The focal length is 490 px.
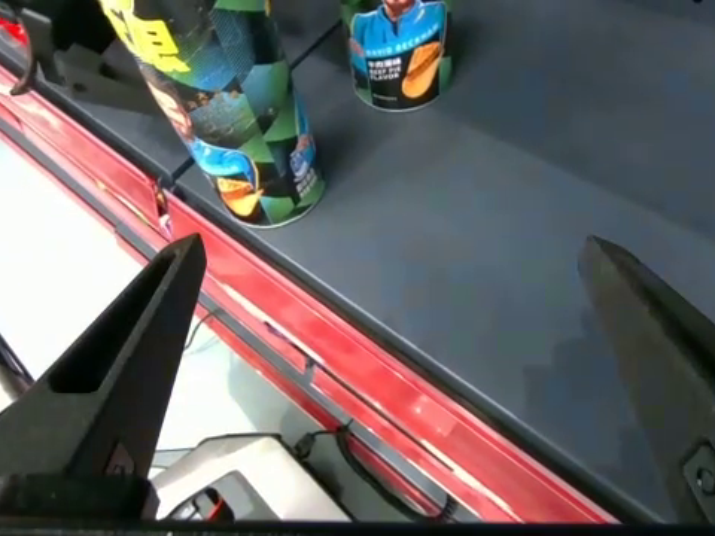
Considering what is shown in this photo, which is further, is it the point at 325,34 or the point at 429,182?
the point at 325,34

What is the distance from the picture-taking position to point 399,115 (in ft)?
1.035

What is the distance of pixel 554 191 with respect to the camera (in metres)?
0.272

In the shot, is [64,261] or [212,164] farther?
[64,261]

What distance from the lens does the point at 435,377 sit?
0.783 feet

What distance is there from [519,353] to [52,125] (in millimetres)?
387

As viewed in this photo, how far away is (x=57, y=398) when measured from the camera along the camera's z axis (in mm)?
73

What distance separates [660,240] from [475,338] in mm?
109

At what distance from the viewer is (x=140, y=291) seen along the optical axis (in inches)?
3.81

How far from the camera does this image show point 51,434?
6.7 cm

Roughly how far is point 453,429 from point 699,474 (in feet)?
0.525

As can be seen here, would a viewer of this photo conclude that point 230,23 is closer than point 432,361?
Yes

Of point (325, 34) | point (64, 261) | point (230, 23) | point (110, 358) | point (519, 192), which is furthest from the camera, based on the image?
point (64, 261)

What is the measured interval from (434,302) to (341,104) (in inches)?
6.17

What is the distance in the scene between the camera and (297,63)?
1.171 feet

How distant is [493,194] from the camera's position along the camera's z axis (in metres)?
0.277

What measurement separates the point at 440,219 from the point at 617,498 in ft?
0.505

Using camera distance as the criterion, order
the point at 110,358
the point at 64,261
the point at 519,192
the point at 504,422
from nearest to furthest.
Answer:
the point at 110,358 → the point at 504,422 → the point at 519,192 → the point at 64,261

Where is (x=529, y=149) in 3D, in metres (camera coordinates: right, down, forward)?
(0.101, -0.069, 0.288)

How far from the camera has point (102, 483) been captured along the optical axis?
63 millimetres

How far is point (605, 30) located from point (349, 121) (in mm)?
181

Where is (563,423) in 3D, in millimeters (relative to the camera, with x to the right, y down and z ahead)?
(91, 69, 216)

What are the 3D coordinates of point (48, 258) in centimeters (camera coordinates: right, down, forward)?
(-91.7, -2.8, 144.0)
